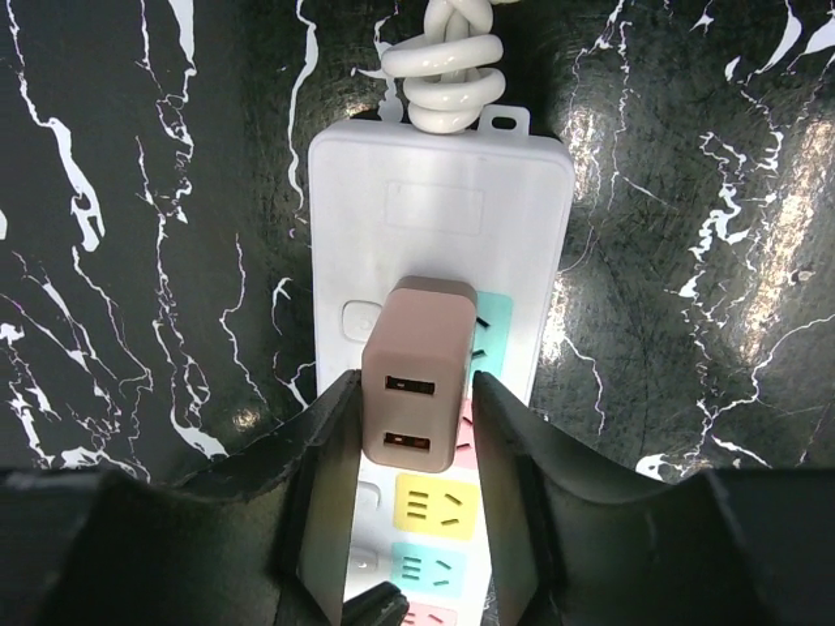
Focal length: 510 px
Suppose a leash fixed at the camera lets a toy go as far as the teal outlet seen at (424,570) at most. Could the toy get to the plug?
Options: no | yes
yes
Suppose a lens blur is added that grows stronger with distance from the camera. Which of the plug or the teal outlet would be more blurred?
Options: the plug | the teal outlet
the teal outlet
